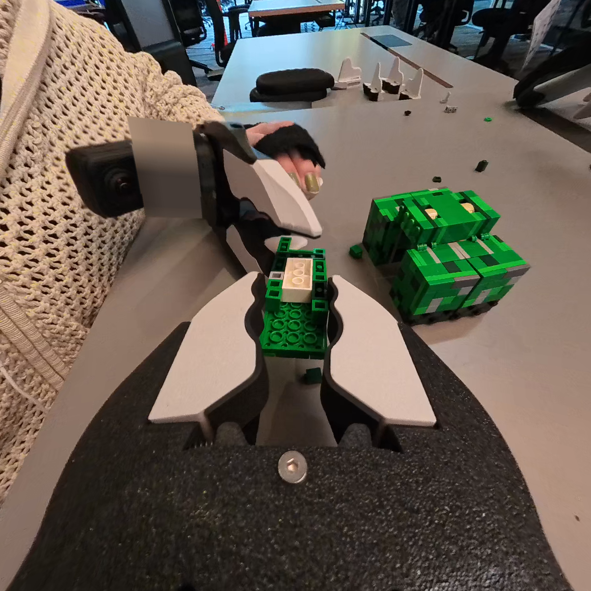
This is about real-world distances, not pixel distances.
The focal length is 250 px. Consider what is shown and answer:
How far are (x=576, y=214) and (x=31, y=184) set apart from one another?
48.0 cm

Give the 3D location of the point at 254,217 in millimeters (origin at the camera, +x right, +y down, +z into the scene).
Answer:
(-33, -63, 201)

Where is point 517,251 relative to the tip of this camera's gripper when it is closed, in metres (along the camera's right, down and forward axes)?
(0.200, -0.030, 0.081)

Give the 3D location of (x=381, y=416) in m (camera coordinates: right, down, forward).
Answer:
(0.022, 0.030, 0.062)

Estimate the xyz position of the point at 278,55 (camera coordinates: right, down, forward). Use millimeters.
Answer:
(-64, -909, 939)

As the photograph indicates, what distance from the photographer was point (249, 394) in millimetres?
69

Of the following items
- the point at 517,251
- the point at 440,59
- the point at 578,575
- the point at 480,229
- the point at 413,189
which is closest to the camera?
the point at 578,575

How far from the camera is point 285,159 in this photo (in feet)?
0.591

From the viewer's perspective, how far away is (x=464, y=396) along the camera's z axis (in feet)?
0.221

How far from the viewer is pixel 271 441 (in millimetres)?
145

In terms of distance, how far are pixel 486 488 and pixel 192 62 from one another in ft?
15.279

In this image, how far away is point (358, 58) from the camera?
84.1 cm

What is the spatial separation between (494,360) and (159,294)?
0.261 metres

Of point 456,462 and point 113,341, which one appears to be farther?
point 113,341

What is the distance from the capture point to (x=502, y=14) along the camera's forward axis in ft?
7.876

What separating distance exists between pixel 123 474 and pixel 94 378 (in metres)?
0.162

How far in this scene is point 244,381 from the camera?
0.070 m

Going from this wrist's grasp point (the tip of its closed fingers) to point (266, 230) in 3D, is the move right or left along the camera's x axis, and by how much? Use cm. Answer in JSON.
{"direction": "left", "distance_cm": 2.4}

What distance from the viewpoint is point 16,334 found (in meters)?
0.171

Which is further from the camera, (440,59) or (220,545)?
(440,59)

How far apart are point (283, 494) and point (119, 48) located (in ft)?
1.296

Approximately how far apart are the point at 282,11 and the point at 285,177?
9.109 ft

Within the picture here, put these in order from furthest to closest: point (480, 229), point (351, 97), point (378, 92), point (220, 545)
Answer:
point (351, 97)
point (378, 92)
point (480, 229)
point (220, 545)

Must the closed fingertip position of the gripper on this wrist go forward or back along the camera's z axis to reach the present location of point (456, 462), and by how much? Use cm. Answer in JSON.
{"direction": "back", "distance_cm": 8.9}

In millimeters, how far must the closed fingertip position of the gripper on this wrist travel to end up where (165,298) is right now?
134

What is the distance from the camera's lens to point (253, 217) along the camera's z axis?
0.201m

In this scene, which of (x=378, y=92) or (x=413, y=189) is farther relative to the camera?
(x=378, y=92)
